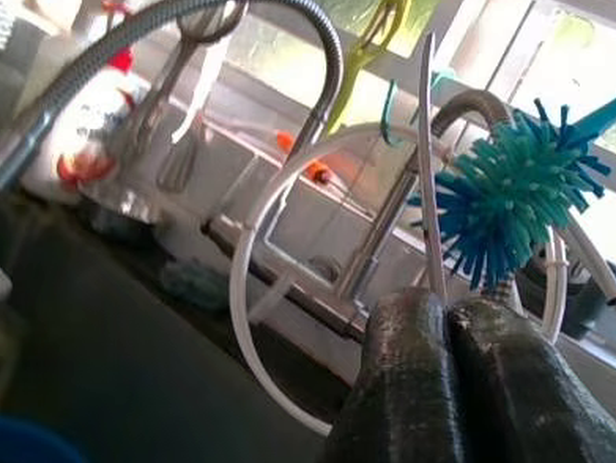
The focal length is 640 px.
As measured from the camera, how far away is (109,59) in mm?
394

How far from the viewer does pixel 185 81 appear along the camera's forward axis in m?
0.63

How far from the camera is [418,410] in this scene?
0.06 metres

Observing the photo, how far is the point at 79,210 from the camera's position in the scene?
63.0cm

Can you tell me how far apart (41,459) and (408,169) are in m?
0.41

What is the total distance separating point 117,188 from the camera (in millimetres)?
637

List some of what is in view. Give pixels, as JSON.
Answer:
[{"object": "utensil", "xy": [430, 170]}]

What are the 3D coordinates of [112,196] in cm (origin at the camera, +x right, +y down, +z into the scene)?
(-18.5, -3.3, 63.1)

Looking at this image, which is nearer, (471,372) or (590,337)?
(471,372)

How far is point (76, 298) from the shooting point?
0.59 metres

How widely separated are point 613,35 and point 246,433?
42.8cm

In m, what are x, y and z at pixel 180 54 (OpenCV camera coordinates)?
(-0.118, -0.166, 0.623)

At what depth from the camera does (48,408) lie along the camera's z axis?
1.976 feet

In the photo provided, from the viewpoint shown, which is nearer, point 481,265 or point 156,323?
point 481,265

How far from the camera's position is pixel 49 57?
0.66 metres

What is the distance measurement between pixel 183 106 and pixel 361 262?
264mm

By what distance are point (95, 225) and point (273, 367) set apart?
23.1 cm

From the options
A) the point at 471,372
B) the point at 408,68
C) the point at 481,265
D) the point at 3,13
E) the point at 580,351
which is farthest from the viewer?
the point at 3,13
